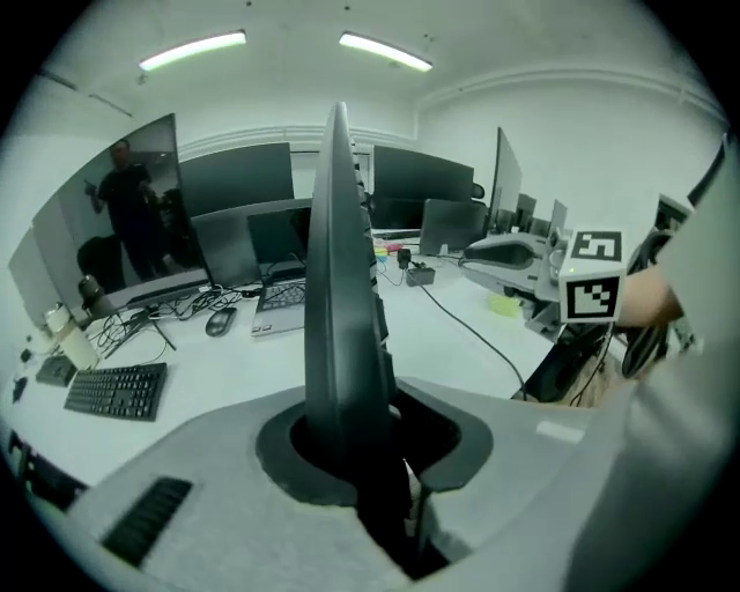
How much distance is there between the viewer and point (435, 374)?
27.9 centimetres

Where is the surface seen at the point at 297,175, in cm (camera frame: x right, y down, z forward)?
(-138.2, -225.4, 281.8)

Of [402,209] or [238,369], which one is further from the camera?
[402,209]

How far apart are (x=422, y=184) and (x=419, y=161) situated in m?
0.110

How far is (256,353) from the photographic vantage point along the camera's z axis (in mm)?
300

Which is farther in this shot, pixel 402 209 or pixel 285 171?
pixel 402 209

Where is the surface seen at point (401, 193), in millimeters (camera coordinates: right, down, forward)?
(145, -458, 732)

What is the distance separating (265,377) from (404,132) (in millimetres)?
4084

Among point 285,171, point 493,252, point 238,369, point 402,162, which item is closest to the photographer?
point 493,252

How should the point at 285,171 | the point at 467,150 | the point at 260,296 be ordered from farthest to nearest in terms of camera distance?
the point at 467,150, the point at 285,171, the point at 260,296

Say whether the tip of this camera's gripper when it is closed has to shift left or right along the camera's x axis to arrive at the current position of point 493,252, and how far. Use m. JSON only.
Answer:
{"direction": "right", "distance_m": 0.168}

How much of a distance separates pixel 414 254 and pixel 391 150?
1.551ft

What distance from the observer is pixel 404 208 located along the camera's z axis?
2.534 feet

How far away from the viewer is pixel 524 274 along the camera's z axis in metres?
0.159

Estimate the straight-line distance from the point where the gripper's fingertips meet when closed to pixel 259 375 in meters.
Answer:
0.269

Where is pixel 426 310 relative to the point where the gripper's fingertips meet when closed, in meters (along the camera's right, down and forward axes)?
(0.136, -0.009, 0.326)

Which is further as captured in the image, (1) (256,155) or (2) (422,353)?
(1) (256,155)

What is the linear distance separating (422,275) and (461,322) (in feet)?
0.647

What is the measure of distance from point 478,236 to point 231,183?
3.710 feet

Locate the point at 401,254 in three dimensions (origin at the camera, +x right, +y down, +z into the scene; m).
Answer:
(0.108, -0.131, 0.586)

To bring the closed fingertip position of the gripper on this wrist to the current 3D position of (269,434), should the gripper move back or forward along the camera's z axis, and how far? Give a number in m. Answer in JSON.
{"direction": "back", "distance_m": 0.061}

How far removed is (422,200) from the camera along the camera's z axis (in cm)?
78.2

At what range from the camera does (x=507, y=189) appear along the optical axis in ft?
1.418

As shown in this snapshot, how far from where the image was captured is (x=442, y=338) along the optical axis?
1.162 ft

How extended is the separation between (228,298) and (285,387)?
14.41 inches

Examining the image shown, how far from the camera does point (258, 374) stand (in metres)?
0.263

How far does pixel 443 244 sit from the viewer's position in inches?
30.25
